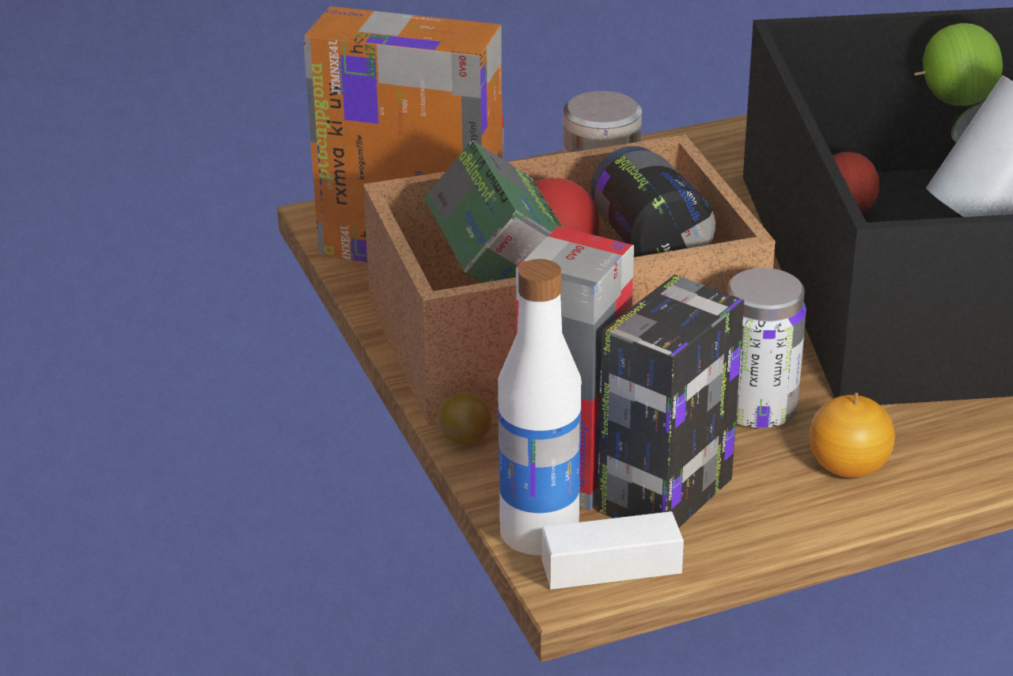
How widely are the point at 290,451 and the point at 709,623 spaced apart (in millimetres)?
735

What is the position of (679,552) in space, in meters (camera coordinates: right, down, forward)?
(0.126, 0.156, 1.423)

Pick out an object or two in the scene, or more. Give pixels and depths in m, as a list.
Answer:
- bottle (538, 416): 1.386 m
- block (612, 550): 1.411 m

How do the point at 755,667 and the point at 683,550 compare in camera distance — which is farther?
the point at 755,667

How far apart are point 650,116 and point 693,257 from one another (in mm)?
2418

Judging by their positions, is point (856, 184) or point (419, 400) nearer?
point (419, 400)

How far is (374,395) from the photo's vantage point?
3.148 m

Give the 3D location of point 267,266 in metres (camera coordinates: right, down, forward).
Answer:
(-0.427, -0.128, 3.489)

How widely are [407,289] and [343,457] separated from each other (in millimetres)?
1457

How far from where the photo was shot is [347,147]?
1.751m

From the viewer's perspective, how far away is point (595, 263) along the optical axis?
1415 millimetres

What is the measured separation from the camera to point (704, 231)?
162.3cm

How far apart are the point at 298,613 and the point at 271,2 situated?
211.9 cm

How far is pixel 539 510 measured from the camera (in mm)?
1432

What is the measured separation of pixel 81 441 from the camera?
3.050 m

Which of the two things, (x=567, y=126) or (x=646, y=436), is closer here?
(x=646, y=436)

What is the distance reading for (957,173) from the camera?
1653 mm

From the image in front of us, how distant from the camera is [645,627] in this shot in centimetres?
142.1
